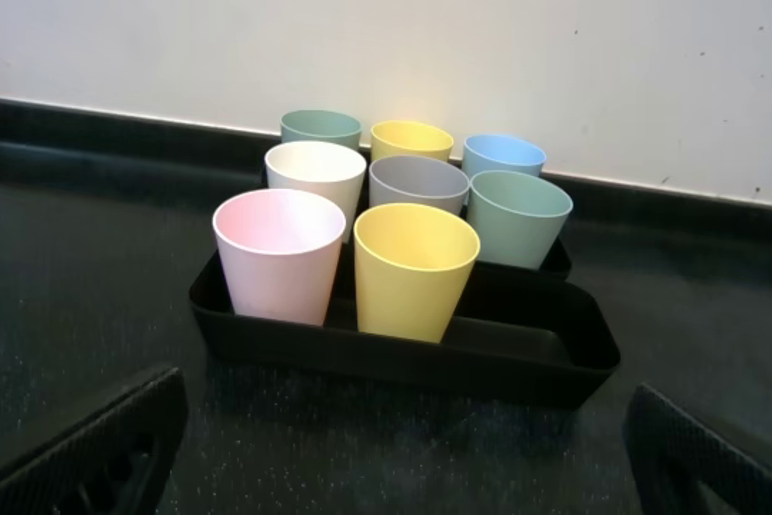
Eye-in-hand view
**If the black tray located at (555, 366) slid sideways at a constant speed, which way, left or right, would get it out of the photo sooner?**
right

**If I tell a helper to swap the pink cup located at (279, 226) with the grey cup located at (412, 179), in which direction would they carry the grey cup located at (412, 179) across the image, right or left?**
left

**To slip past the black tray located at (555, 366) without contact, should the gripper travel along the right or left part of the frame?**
left

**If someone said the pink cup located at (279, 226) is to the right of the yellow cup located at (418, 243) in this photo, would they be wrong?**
yes

